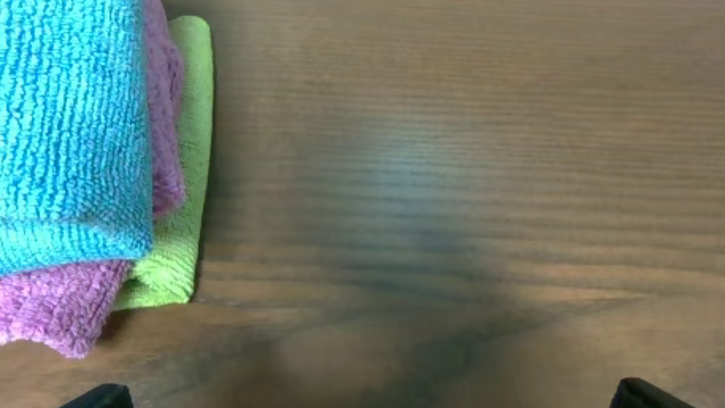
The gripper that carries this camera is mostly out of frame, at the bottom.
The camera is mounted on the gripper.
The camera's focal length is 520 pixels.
The fingertips would draw level with the purple cloth near 46,307 after a forward move of 4.6 cm.
For the jaws to point directly at the blue cloth near 0,145, the camera frame direction is up.
To grasp the blue cloth near 0,145, the jaws have to slide left.
Looking down the gripper's axis, the fingertips are behind the blue cloth near 0,145 by 2.9 cm.
To reach the purple cloth near 46,307, the hand has to go left.
